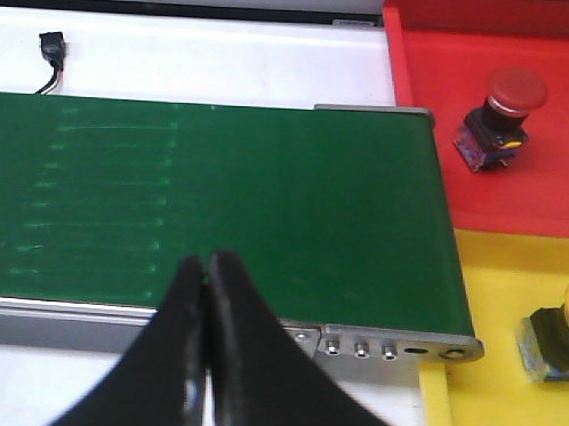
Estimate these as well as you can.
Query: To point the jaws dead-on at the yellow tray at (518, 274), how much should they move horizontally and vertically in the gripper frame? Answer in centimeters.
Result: 20 to the right; 14 down
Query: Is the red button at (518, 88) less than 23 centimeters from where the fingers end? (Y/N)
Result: N
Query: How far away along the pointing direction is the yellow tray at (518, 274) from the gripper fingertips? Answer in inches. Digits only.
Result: 9
